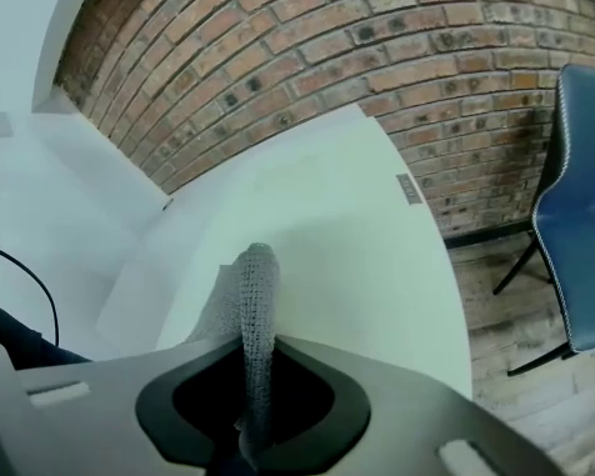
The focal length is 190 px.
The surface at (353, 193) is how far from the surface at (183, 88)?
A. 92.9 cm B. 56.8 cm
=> B
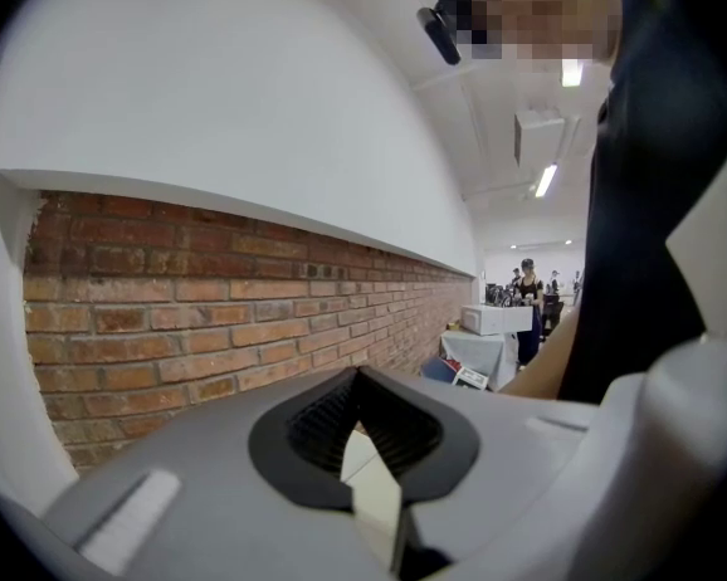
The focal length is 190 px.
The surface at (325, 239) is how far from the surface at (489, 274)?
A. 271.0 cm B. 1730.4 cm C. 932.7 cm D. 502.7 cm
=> D
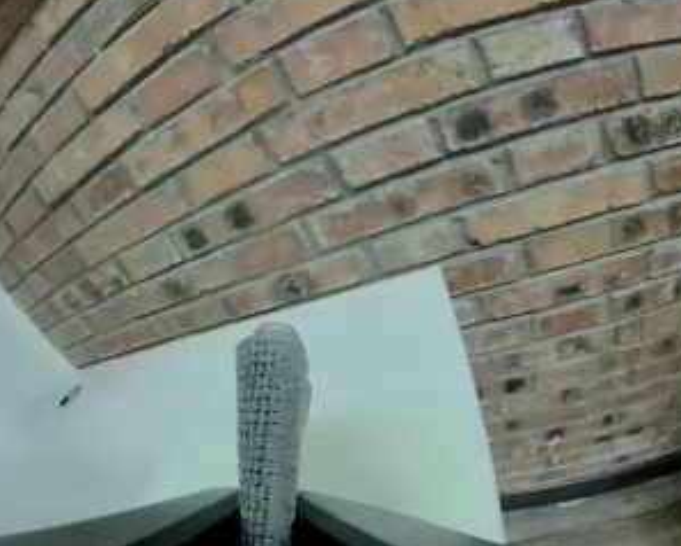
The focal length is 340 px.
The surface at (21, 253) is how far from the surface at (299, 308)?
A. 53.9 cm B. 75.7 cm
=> A
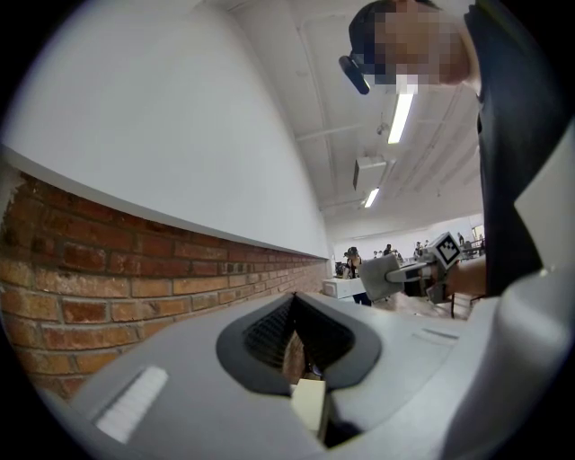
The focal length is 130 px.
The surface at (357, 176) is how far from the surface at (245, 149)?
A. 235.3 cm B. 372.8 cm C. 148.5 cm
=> A
